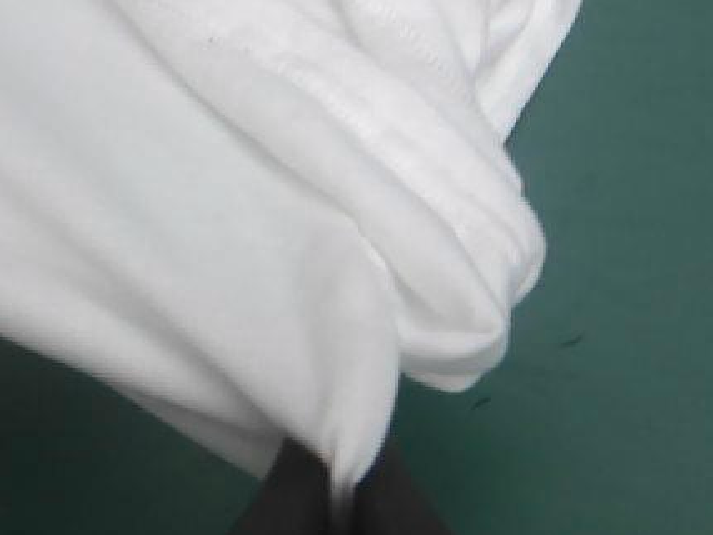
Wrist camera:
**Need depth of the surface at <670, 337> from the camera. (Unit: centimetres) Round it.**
roughly 25cm

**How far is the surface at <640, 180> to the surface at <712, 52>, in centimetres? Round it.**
roughly 4cm

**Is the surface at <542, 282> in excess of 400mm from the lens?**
no

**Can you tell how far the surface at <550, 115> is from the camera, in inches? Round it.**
roughly 10in

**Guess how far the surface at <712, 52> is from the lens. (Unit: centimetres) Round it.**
roughly 25cm

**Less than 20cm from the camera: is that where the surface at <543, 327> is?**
no

